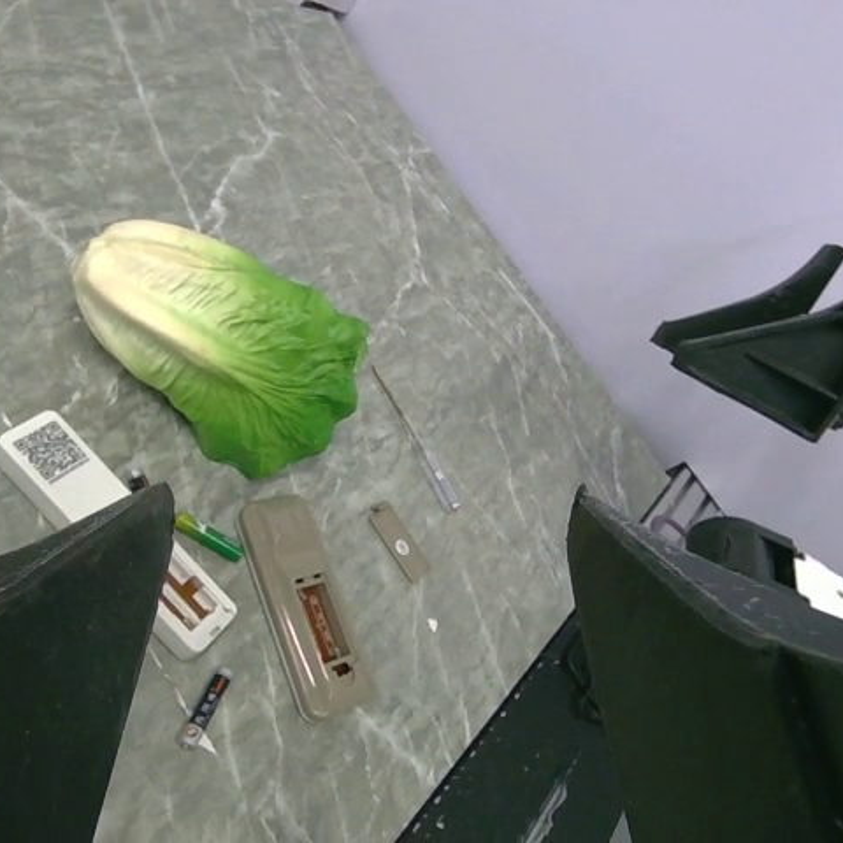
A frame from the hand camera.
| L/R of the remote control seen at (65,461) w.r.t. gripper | left |
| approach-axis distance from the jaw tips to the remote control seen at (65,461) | 5 in |
